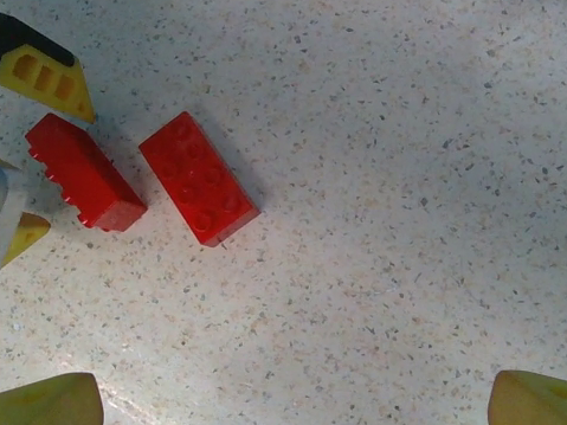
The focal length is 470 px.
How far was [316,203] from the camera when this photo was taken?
0.784ft

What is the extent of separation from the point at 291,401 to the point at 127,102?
0.187 metres

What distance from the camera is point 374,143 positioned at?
0.239m

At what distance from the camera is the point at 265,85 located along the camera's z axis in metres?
0.254

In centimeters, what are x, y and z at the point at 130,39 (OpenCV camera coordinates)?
(-9.0, -10.2, 27.4)

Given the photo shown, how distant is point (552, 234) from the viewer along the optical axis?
8.52 inches

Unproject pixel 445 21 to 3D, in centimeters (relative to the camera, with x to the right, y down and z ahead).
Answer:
(8.4, -9.9, 24.2)

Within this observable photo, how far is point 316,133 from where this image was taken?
0.245 m

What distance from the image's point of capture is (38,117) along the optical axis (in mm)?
277

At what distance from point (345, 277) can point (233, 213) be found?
0.064m

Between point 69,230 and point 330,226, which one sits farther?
point 69,230

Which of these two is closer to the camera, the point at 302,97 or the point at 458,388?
the point at 458,388

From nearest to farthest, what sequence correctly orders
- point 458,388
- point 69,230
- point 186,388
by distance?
point 458,388 < point 186,388 < point 69,230

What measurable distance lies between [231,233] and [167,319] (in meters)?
0.057

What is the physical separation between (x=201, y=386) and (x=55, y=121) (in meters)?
0.156

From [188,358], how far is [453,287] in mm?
138

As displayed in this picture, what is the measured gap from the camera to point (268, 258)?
0.784 feet

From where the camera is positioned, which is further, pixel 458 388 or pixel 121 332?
pixel 121 332

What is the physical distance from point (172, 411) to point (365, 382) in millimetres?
100

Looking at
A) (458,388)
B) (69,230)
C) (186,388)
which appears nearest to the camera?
(458,388)

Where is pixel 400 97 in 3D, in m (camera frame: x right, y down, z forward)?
(0.060, -0.059, 0.240)

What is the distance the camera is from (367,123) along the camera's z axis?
0.790 ft

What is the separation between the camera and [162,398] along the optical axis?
9.34 inches
